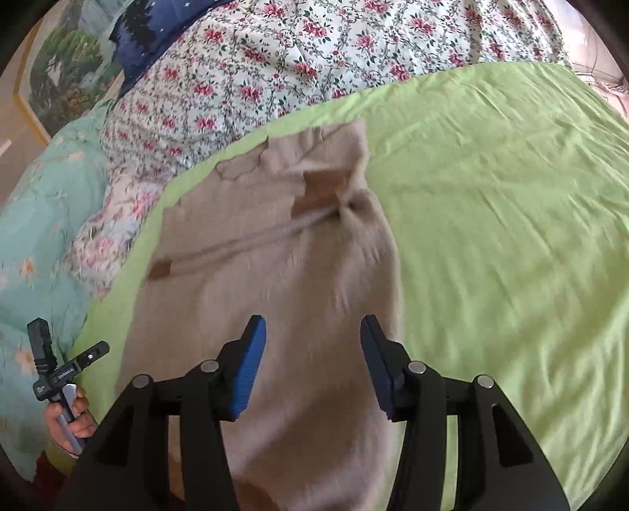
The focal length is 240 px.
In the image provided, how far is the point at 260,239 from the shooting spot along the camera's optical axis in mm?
303

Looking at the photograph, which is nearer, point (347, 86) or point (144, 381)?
point (144, 381)

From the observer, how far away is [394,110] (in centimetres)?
33.4

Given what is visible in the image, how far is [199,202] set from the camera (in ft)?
1.459

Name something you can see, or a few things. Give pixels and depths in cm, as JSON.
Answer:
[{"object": "green sheet", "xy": [491, 216], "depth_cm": 16.6}, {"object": "rose-print quilt", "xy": [295, 59], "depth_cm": 37.1}, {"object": "beige knit garment", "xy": [274, 275], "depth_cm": 26.6}]

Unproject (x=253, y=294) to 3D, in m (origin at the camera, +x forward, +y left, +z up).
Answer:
(0.267, 0.066, -0.039)

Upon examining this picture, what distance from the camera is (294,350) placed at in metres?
0.200

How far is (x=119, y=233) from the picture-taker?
0.557 m

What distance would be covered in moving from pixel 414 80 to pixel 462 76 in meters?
0.106

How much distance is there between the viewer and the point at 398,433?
0.115 meters

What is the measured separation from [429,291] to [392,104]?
0.353 m

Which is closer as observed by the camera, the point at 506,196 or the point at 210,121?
the point at 506,196

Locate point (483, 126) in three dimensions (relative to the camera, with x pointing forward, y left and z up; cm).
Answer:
(22.6, -22.8, 17.8)

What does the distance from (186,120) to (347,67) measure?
0.405m

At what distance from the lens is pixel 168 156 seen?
58.4 centimetres

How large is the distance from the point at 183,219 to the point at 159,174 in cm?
38.1

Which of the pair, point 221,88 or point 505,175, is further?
point 221,88

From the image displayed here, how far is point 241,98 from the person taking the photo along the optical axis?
462 mm
